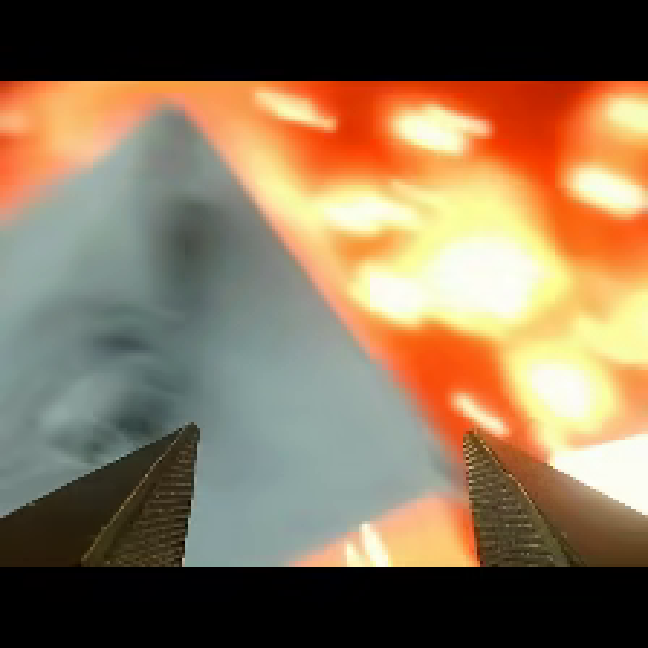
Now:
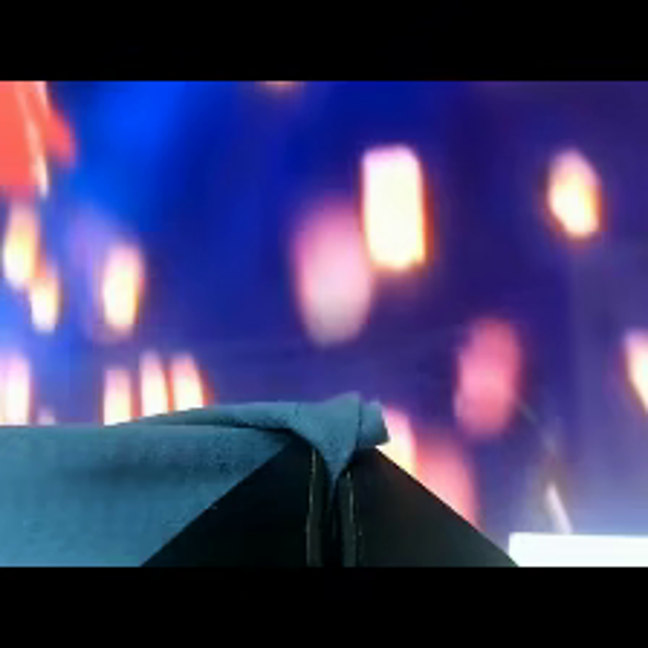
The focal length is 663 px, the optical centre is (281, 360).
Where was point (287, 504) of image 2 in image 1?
on the gripper
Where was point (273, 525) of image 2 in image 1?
on the gripper
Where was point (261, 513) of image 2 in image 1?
on the gripper
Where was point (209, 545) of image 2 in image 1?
on the gripper
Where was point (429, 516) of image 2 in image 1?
on the gripper
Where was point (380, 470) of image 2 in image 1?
on the gripper
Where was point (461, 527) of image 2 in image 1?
on the gripper
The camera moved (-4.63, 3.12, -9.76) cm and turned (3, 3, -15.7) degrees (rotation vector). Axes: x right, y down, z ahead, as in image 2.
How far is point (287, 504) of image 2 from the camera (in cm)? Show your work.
Same point in image 1: it moves with the camera, so can't triangulate
Depth by eye ≈ 12.6 cm
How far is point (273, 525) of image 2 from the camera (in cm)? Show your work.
Same point in image 1: it moves with the camera, so can't triangulate
Depth by eye ≈ 11.7 cm
